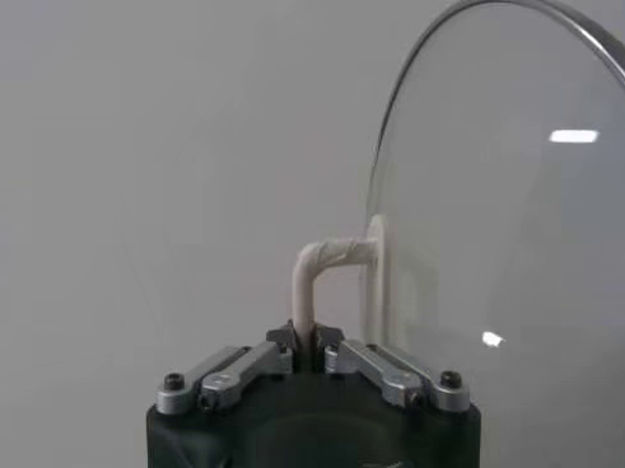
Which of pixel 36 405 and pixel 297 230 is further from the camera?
pixel 36 405

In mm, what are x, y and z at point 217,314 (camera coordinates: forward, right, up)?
(581, -135, -114)

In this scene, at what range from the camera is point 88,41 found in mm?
521

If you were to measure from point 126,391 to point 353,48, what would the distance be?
58.5 cm

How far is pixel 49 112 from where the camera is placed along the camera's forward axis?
0.544 m

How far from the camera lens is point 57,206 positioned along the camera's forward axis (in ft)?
1.872

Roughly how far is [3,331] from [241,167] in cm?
46.3

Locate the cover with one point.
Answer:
(530, 254)

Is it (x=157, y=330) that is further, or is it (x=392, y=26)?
(x=157, y=330)

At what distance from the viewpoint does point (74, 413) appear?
64.2cm

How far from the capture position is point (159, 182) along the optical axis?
0.549 metres

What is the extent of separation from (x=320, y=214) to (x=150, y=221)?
234 millimetres

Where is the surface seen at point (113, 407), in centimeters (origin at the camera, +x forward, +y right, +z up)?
(63.4, -31.4, -27.5)

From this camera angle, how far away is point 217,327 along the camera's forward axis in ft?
1.919

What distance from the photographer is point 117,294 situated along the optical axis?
59.1cm

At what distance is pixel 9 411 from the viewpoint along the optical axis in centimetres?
63.7

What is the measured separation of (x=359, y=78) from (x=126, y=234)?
1.225 feet
